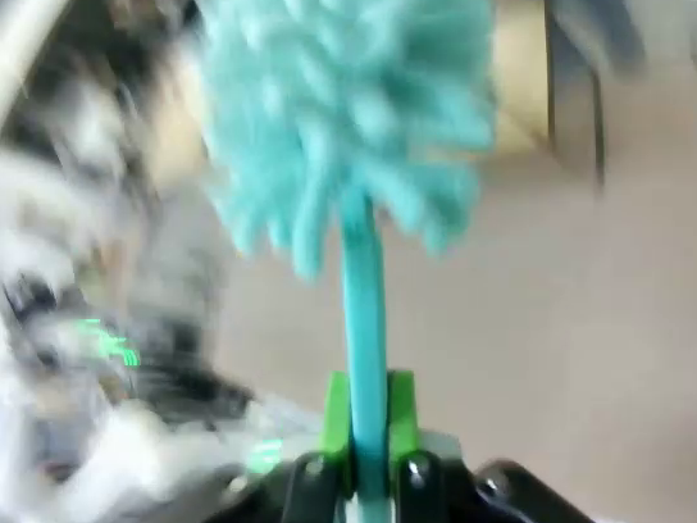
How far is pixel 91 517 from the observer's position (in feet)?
2.671

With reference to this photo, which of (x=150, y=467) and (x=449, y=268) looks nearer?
(x=449, y=268)

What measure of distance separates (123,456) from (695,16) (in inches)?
49.92

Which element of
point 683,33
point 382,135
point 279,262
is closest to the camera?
point 382,135

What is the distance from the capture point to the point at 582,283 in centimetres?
50.0

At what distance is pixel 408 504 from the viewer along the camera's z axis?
0.085 metres

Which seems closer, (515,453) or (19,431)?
(515,453)

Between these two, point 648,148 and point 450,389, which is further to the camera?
point 450,389

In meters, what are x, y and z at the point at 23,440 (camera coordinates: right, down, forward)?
(-0.651, 0.347, 0.712)

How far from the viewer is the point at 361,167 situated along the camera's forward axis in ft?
0.317

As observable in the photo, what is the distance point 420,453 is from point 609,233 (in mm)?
485

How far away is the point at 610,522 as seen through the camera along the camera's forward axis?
0.401 m

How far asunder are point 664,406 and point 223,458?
2.955 ft

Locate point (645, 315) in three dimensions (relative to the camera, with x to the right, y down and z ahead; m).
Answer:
(0.325, 0.058, 0.433)

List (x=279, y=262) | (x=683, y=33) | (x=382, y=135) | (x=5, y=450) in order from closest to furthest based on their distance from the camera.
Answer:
1. (x=382, y=135)
2. (x=683, y=33)
3. (x=5, y=450)
4. (x=279, y=262)

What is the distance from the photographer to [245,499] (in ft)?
0.285

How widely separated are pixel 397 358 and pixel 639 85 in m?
0.523

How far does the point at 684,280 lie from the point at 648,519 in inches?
10.46

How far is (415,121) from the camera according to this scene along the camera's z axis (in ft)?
0.309

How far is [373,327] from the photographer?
110 millimetres

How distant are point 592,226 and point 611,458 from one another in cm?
27.4

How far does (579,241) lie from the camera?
51.3 cm

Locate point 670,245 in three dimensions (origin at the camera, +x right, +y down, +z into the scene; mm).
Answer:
(354, -21, 423)
